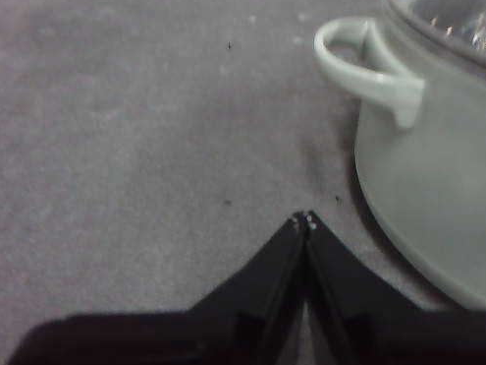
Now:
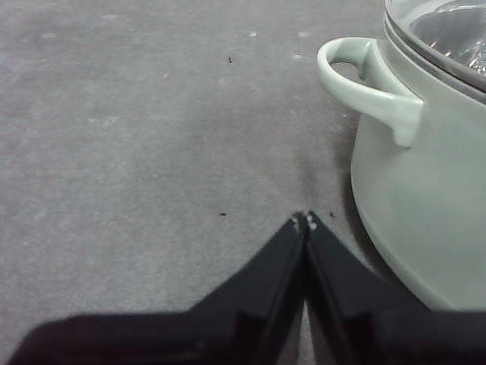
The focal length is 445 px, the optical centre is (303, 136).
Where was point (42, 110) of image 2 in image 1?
[44, 106]
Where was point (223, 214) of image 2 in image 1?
[228, 203]
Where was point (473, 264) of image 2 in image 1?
[481, 244]
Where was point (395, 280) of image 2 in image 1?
[403, 263]
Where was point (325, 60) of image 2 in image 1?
[322, 44]
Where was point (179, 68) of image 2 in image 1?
[178, 57]
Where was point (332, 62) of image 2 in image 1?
[330, 45]
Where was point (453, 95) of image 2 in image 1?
[454, 74]
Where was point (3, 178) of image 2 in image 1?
[8, 176]
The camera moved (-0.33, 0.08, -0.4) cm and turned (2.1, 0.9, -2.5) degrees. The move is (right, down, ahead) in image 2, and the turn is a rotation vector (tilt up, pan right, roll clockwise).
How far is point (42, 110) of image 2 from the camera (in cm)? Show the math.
Match in image 1: (44, 106)
Lens distortion: small
Corrected for the turn = (44, 106) rotated by (-2.1, -0.9, 2.5) degrees = (36, 111)
Shift in x = 36 - 42 = -6 px, too small to triangulate
Depth ~ 39.5 cm
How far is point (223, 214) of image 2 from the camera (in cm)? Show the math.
Match in image 1: (228, 203)
Lens distortion: small
Corrected for the turn = (228, 203) rotated by (-2.1, -0.9, 2.5) degrees = (217, 216)
Shift in x = 217 - 223 = -6 px, too small to triangulate
Depth ~ 30.4 cm
